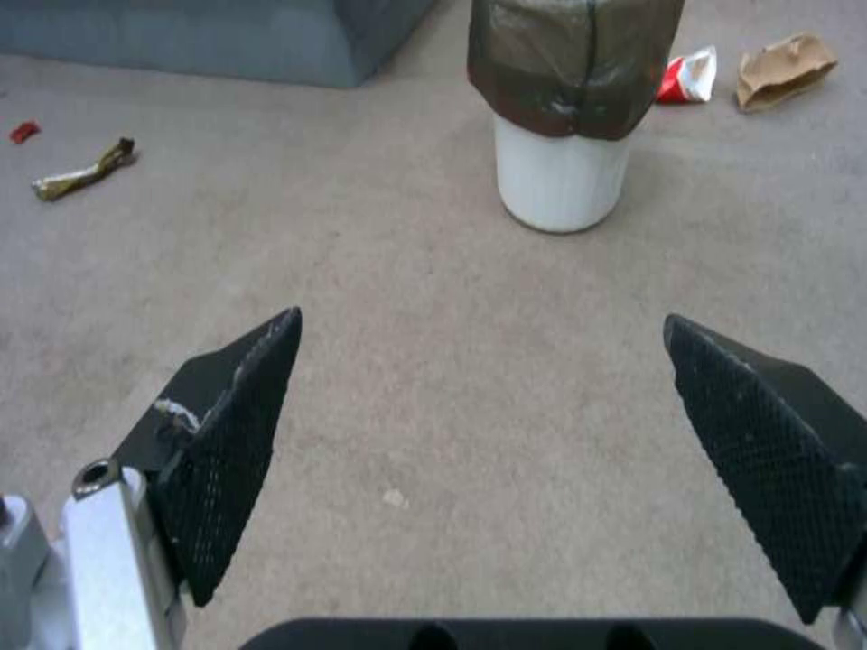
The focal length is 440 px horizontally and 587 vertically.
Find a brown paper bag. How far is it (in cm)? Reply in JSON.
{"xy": [787, 69], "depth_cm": 83.4}
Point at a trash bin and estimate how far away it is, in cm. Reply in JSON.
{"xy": [567, 70], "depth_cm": 52.6}
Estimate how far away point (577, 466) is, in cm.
45.8
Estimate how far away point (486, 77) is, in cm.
60.0
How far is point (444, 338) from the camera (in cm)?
58.0
